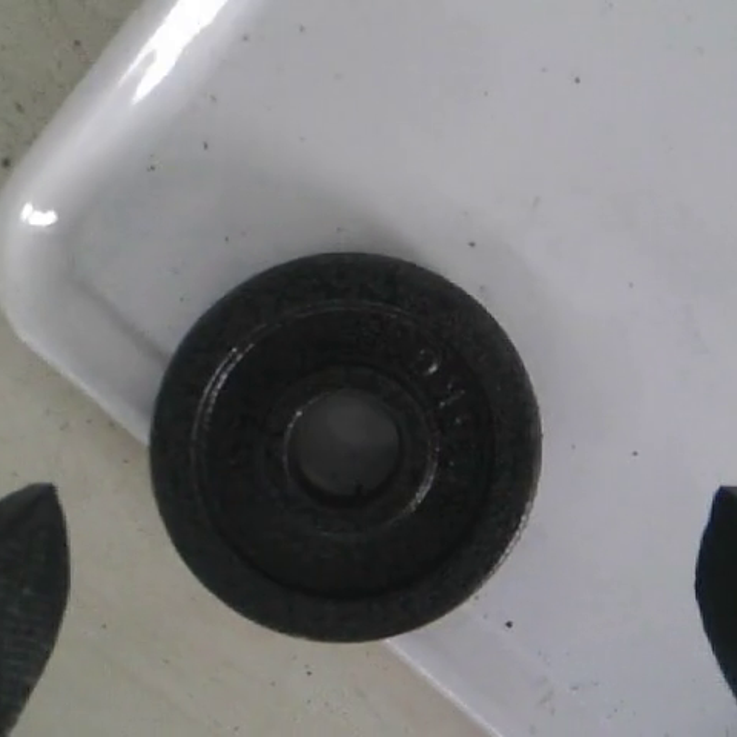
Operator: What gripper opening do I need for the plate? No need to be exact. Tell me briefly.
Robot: 92 millimeters or so.
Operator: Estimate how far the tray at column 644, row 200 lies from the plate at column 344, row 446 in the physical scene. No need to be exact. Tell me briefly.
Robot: The distance is about 97 millimeters.
